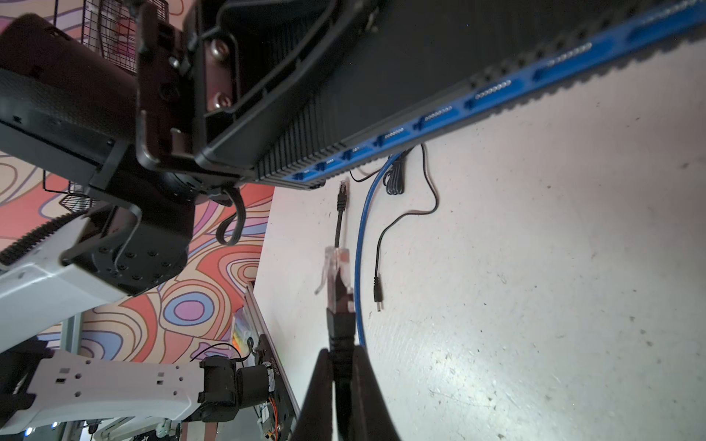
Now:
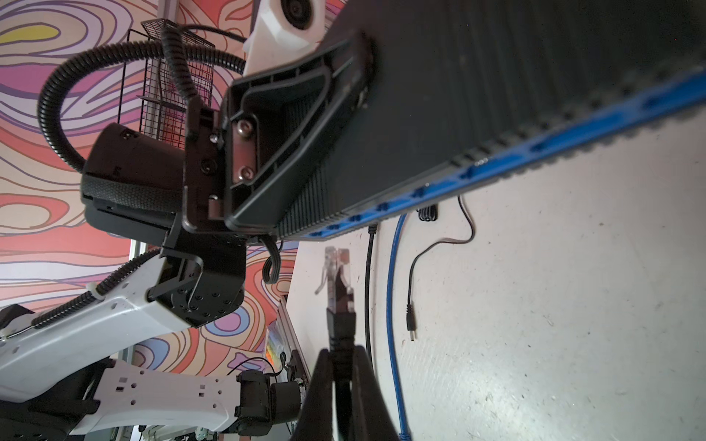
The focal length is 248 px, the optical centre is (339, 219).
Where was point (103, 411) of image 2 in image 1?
[40, 405]
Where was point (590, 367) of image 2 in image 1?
[536, 316]
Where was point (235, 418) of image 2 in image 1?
[198, 404]
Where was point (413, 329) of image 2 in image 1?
[379, 300]
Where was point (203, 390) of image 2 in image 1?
[162, 377]
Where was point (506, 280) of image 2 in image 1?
[466, 245]
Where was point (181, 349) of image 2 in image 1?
[137, 341]
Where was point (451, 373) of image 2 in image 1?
[415, 338]
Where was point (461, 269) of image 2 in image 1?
[425, 239]
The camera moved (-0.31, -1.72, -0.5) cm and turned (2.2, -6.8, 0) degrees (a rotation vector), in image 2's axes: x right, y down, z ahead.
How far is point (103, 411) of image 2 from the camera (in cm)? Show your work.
Match in image 1: (40, 405)
Lens distortion: small, but non-square pixels can throw off triangulation
Estimated depth ≈ 28.5 cm
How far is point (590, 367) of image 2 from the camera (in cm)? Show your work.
Match in image 1: (536, 316)
Lens distortion: small, but non-square pixels can throw off triangulation
Estimated depth ≈ 14.8 cm
